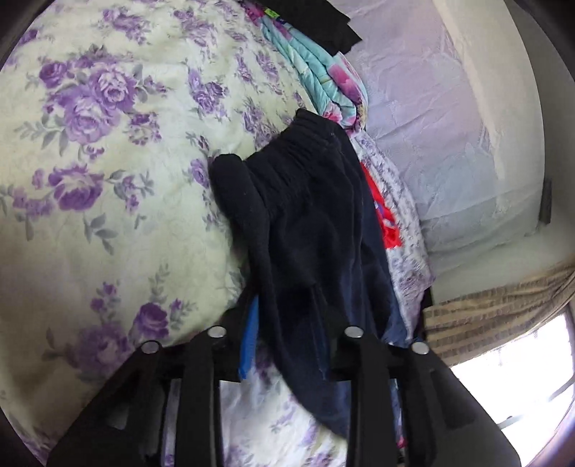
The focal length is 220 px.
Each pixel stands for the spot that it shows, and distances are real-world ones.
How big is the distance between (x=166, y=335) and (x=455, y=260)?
1478 mm

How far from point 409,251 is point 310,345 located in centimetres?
97.2

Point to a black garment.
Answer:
(316, 22)

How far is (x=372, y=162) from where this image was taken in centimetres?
76.2

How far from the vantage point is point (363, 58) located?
1.912 ft

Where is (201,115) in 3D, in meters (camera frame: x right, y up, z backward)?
(-0.054, 0.077, -0.120)

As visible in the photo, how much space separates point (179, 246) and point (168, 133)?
0.06m

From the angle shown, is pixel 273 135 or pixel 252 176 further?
pixel 273 135

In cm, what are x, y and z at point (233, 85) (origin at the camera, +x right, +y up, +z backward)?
(-4.7, 13.8, -16.6)

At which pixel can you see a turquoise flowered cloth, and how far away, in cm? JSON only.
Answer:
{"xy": [323, 76], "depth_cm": 37.8}

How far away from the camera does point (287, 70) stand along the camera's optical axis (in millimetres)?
336

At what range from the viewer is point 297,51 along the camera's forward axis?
1.150ft

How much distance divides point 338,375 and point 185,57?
215 millimetres

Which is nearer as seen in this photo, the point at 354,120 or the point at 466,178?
the point at 354,120

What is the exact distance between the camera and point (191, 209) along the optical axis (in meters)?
0.10

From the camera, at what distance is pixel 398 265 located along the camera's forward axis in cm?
88.8

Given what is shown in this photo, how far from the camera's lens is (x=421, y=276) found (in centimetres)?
100.1

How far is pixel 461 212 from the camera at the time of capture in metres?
0.83

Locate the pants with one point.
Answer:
[309, 201]

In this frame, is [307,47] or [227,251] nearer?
[227,251]
